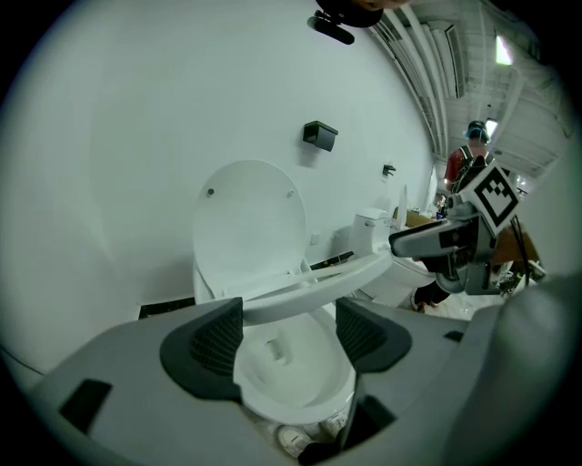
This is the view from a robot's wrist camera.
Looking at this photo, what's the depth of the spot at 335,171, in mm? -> 910
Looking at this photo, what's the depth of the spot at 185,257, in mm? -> 602
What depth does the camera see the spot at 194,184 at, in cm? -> 51
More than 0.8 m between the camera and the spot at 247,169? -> no
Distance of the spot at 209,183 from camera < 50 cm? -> yes
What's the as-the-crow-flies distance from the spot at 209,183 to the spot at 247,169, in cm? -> 11
